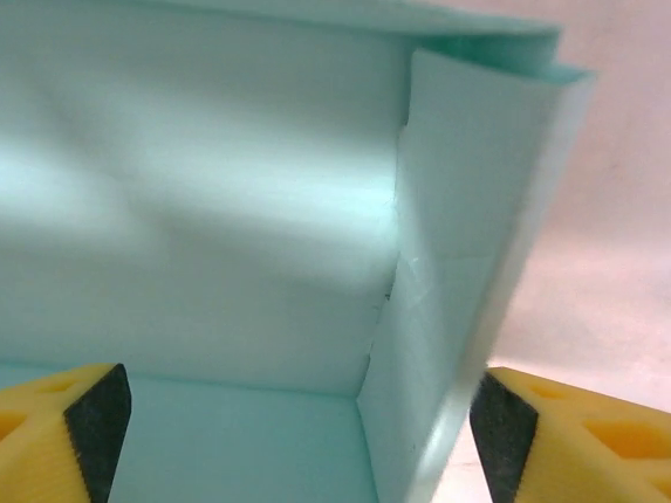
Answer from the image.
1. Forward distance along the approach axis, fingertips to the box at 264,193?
~0.031 meters
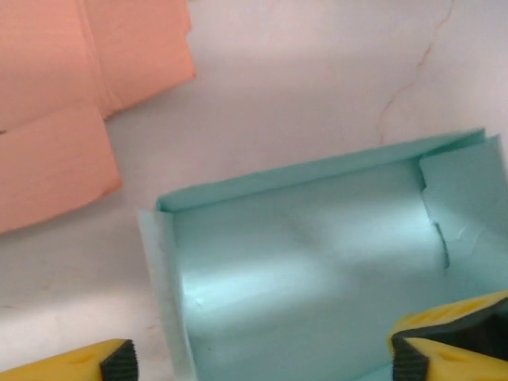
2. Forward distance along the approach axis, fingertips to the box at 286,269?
~0.073 meters
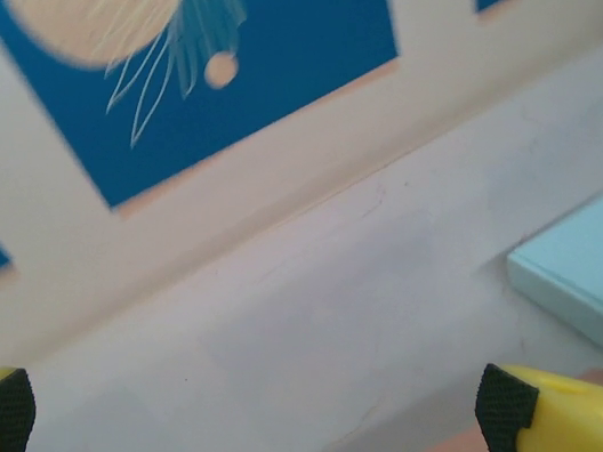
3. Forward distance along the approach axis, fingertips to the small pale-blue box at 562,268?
~0.235 meters
